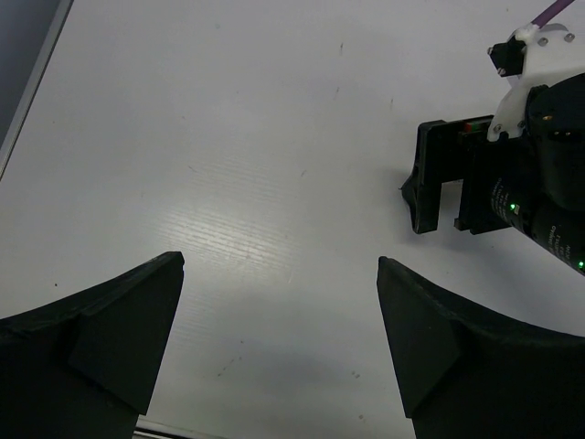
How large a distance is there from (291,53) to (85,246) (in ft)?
0.98

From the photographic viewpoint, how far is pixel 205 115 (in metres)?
0.38

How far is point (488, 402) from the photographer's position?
66 millimetres

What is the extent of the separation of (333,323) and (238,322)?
9.5 cm

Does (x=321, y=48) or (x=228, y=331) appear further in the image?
(x=321, y=48)

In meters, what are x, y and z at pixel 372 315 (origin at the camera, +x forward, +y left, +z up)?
(0.367, -0.082, -0.095)

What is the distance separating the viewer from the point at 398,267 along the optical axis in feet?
0.41

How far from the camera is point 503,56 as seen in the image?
0.25 metres

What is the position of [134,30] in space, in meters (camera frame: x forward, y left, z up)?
(0.390, 0.173, 0.211)

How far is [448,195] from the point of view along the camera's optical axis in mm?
398

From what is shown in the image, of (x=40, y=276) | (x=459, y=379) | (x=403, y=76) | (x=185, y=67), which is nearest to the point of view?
(x=459, y=379)

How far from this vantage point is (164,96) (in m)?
0.38

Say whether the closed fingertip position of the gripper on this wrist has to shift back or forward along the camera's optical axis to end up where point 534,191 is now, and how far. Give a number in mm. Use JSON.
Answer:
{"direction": "forward", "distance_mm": 89}

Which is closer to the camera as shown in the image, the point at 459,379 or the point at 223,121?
the point at 459,379

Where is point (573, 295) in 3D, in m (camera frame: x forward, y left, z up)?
(0.395, -0.313, -0.081)

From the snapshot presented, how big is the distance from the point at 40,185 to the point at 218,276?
0.649 feet

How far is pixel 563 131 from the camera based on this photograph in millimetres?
173

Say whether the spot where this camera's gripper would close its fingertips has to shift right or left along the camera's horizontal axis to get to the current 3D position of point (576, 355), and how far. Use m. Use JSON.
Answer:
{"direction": "right", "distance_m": 0.042}

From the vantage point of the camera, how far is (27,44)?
15.02 inches

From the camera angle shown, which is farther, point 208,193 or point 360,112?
point 360,112

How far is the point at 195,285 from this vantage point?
35.3cm

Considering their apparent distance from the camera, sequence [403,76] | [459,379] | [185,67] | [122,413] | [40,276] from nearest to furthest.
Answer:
[459,379] → [122,413] → [40,276] → [185,67] → [403,76]

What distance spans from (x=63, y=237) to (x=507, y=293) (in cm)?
46.3

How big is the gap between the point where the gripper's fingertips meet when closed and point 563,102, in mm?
167

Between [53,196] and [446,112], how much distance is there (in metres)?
0.43

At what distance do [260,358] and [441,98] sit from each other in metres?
0.35

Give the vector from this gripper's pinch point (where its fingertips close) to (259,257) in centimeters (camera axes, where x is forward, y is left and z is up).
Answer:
(21.5, 2.8, -1.8)
